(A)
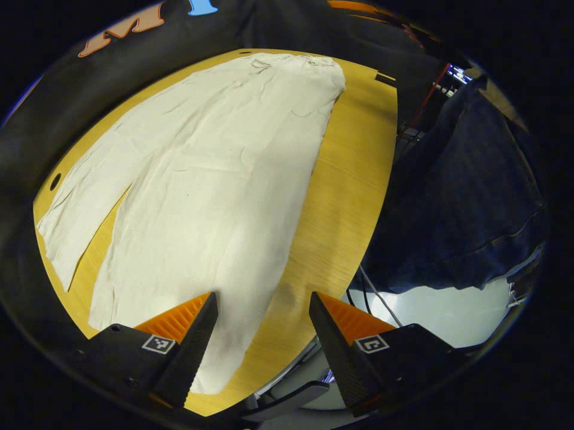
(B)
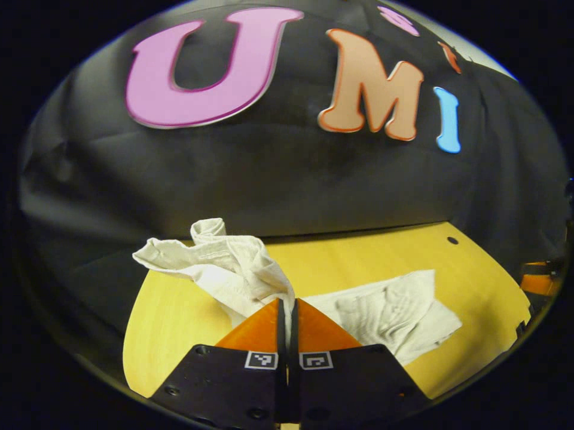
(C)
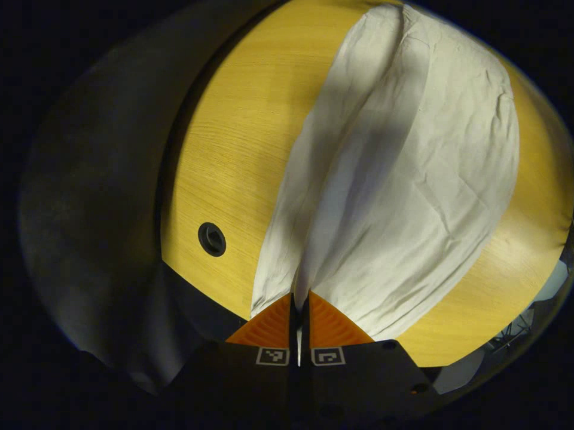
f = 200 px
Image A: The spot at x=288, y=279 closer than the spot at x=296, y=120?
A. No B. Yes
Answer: B. Yes
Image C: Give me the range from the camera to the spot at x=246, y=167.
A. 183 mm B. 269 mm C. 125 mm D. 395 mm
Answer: A. 183 mm
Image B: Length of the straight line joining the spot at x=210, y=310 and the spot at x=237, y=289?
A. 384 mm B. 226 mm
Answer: B. 226 mm
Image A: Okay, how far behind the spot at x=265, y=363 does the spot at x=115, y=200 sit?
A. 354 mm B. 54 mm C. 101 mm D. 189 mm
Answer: B. 54 mm
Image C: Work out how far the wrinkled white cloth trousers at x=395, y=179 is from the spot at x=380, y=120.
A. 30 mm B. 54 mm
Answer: B. 54 mm
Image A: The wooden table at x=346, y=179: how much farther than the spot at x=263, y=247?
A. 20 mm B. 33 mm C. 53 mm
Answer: B. 33 mm
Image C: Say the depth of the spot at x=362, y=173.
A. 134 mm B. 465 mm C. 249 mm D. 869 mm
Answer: A. 134 mm
